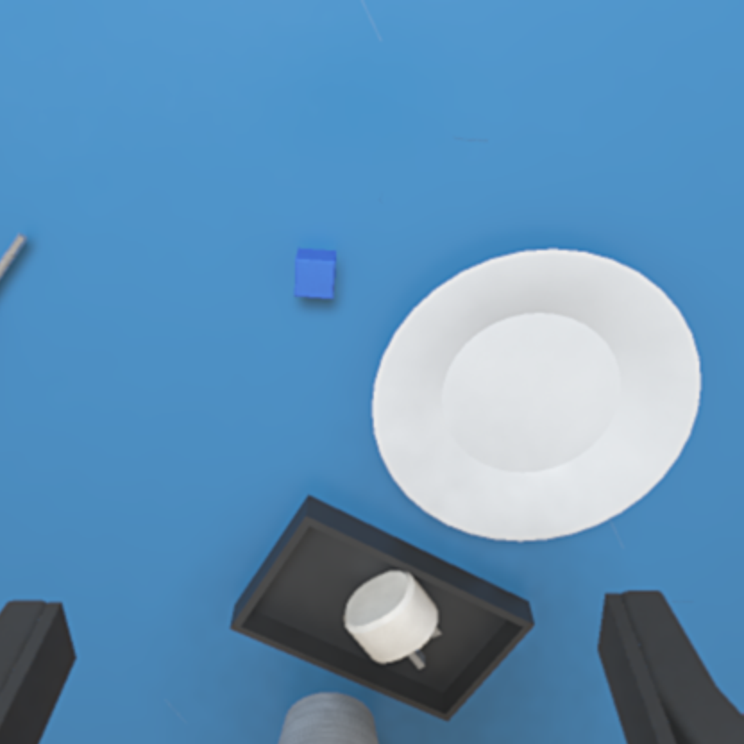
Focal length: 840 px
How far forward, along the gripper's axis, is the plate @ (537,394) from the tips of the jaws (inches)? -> The plate @ (537,394) is 10.7 in ahead.
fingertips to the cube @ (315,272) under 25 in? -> Yes
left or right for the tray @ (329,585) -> I'm going with left.
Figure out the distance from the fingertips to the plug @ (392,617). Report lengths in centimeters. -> Something like 30.9 cm.
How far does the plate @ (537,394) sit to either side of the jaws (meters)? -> About 0.087 m to the right, I think.
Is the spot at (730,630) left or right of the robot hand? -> Looks like right.
